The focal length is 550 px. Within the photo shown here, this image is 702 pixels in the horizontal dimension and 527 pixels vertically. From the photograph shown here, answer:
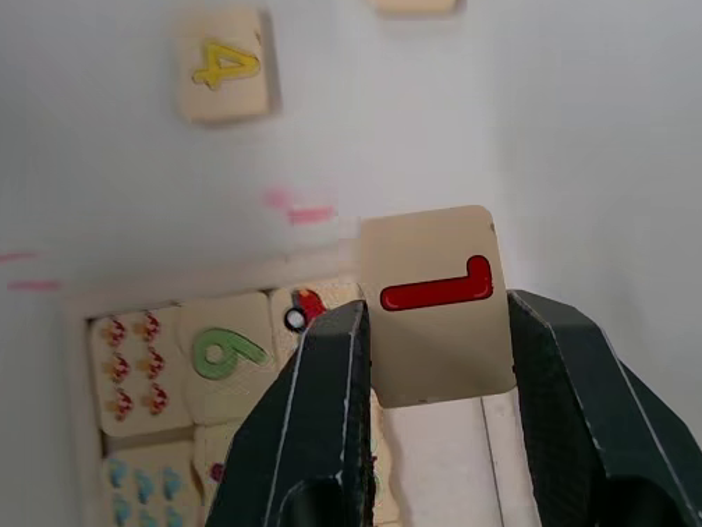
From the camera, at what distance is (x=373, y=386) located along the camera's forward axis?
0.314ft

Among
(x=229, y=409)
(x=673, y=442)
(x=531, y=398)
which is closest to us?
(x=673, y=442)

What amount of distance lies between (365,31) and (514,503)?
5.82 inches

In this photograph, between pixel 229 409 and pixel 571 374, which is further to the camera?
pixel 229 409

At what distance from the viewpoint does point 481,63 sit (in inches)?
6.49

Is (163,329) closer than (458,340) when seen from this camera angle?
No

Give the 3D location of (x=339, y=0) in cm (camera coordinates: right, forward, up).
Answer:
(-0.4, 17.0, 8.2)

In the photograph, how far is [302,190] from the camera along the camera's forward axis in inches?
6.50

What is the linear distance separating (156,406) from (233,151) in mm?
79

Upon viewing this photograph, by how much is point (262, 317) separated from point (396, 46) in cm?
9.2

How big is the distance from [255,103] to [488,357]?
0.368ft

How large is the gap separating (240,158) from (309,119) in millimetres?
24

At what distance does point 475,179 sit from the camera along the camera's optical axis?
0.161 meters

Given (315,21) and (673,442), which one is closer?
(673,442)

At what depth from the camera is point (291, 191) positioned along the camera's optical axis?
165 mm

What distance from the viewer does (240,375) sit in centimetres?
15.8

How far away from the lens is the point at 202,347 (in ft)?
0.524

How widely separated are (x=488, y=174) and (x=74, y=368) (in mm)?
136

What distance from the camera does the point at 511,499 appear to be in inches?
5.92

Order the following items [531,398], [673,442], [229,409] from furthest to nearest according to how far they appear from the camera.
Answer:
1. [229,409]
2. [531,398]
3. [673,442]

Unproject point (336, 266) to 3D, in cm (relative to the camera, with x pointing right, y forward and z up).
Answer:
(-0.4, 16.0, -0.1)

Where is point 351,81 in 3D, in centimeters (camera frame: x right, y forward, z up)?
(0.0, 16.8, 5.6)

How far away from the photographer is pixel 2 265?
17.0 centimetres
